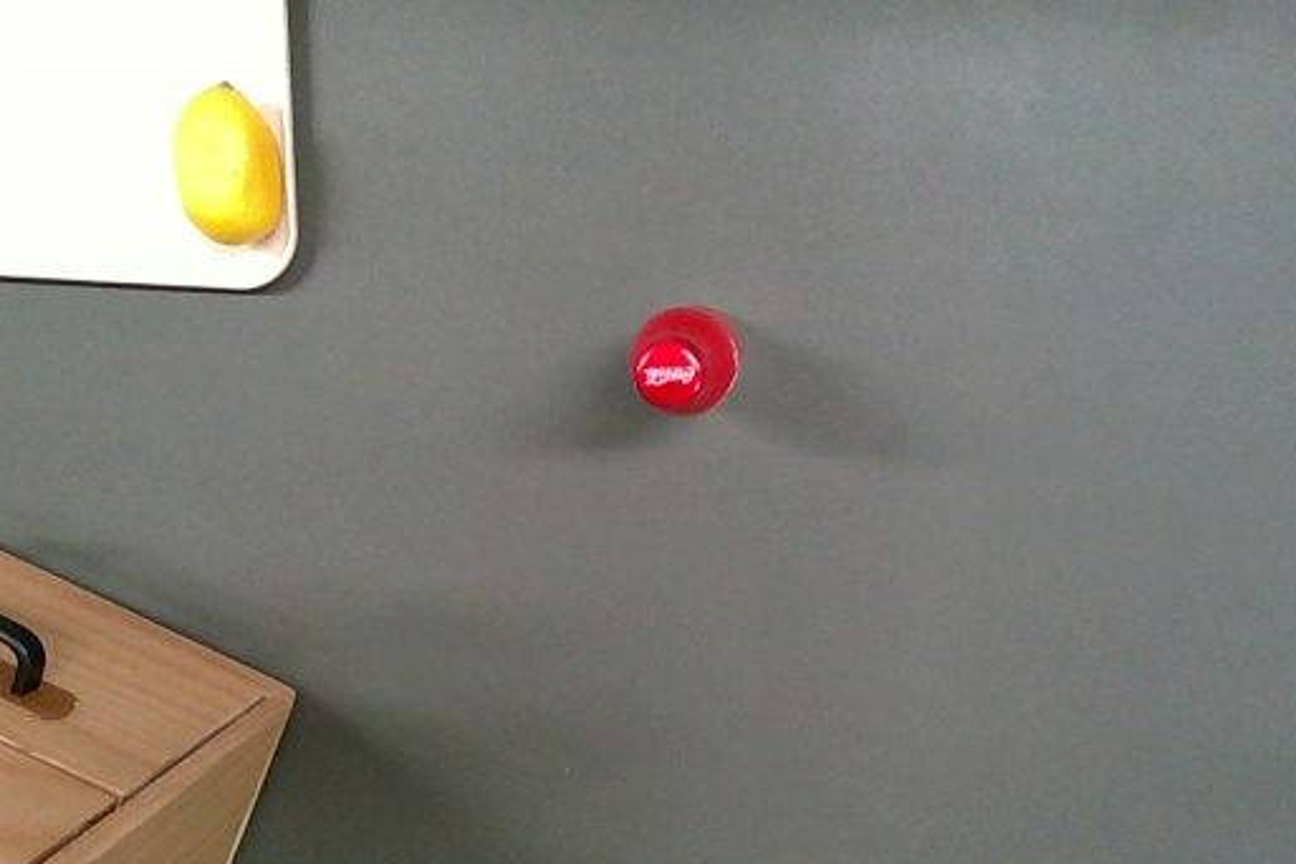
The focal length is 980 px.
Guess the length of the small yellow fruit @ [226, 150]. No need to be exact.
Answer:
Somewhere around 8 cm.
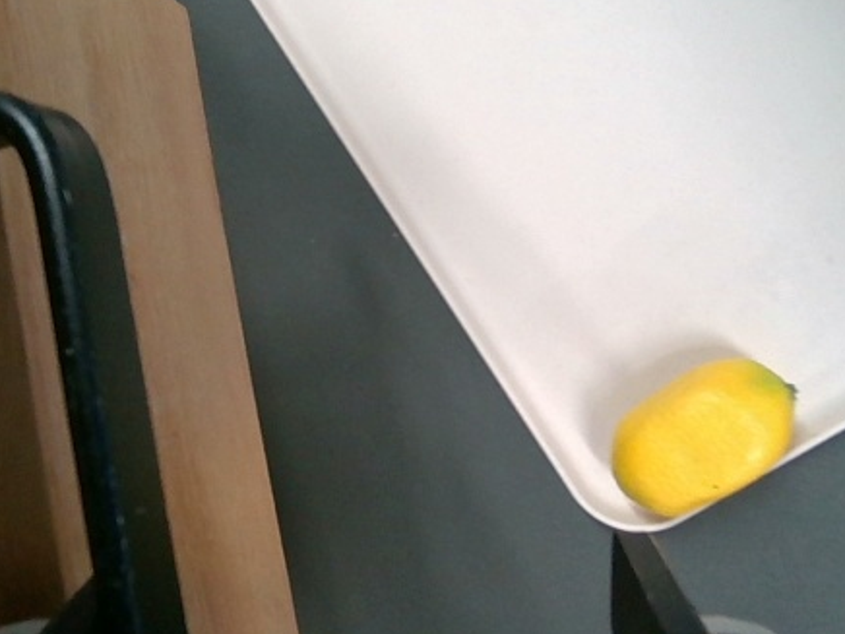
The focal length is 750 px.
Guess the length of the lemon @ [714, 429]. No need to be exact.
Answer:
Somewhere around 8 cm.
